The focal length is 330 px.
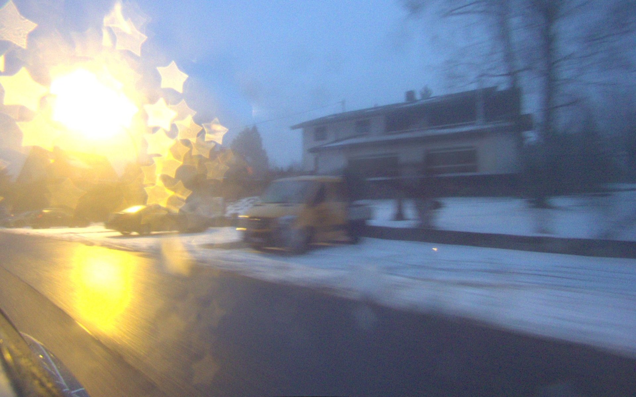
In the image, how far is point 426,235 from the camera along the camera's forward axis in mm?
11622

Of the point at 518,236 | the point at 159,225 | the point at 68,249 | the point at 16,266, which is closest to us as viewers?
the point at 16,266

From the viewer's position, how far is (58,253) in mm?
10354

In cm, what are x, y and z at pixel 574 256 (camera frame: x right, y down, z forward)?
(667, 148, 844)

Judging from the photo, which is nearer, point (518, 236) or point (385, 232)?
point (518, 236)

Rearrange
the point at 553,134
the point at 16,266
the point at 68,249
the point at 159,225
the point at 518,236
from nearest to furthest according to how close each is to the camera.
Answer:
the point at 16,266
the point at 518,236
the point at 68,249
the point at 553,134
the point at 159,225

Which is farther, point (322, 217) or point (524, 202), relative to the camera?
point (524, 202)

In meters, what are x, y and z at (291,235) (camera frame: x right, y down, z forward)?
(-0.58, 0.97, 8.63)

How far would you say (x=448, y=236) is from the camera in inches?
438

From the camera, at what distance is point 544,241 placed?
9.17 m

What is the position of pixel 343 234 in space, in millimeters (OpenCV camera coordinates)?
(968, 1174, 10671)

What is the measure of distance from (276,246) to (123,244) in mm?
6910

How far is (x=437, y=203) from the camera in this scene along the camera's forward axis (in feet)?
38.0

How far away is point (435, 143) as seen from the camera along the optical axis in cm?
1124

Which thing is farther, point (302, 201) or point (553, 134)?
point (553, 134)

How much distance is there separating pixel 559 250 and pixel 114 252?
12.9m

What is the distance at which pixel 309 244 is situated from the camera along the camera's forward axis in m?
8.94

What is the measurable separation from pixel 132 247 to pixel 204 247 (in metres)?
2.39

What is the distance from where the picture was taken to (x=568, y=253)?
8.66 m

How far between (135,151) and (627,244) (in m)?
27.4

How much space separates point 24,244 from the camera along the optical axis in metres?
13.6

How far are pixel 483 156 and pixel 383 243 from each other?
1287 centimetres

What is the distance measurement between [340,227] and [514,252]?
192 inches
